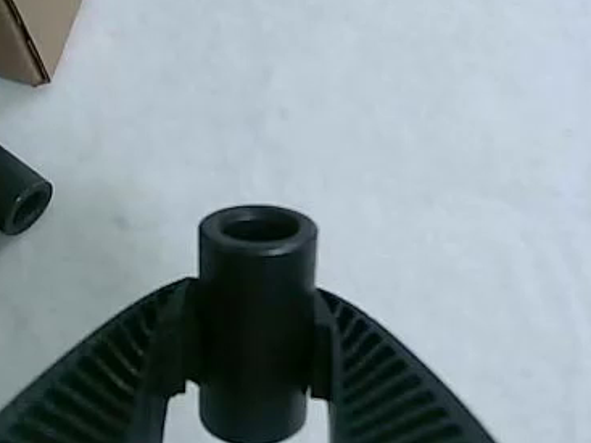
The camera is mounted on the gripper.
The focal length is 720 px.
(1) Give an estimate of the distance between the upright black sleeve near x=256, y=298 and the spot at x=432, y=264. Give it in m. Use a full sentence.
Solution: From the upright black sleeve near x=256, y=298 to the spot at x=432, y=264 it is 0.097 m.
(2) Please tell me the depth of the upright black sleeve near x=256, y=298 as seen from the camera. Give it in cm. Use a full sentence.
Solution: The upright black sleeve near x=256, y=298 has a depth from the camera of 12.1 cm.
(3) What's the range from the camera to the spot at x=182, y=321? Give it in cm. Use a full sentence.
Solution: The camera is separated from the spot at x=182, y=321 by 12.2 cm.
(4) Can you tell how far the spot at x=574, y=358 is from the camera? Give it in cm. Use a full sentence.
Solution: The spot at x=574, y=358 sits 20.1 cm from the camera.
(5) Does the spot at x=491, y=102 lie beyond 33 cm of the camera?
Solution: no
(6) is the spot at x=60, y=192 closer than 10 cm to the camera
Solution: no
